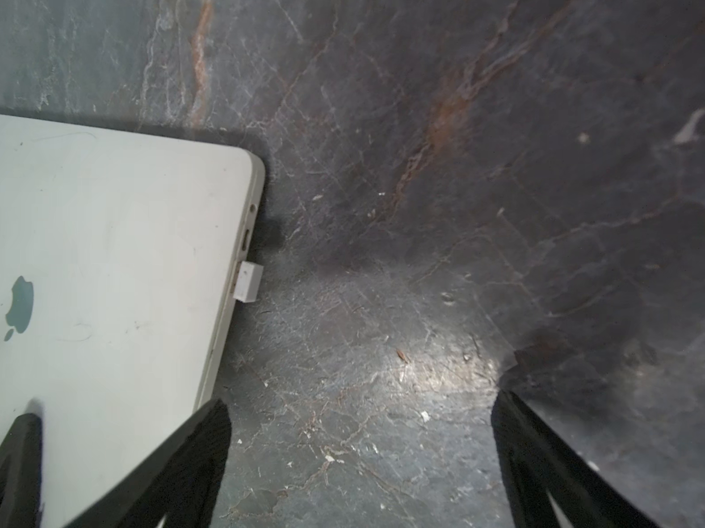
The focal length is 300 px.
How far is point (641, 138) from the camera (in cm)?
7.3
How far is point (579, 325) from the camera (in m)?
0.088
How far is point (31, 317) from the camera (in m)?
0.182
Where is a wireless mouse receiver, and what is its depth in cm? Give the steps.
Pixel: (250, 281)
Edge pixels: (243, 302), (252, 262)
Size in the image = sqrt((252 - 243)^2 + (302 - 262)^2) = 41 px
Physical size ≈ 1.7 cm
Distance = focal length * physical size / size in the image = 300 * 1.7 / 41 = 12.4 cm
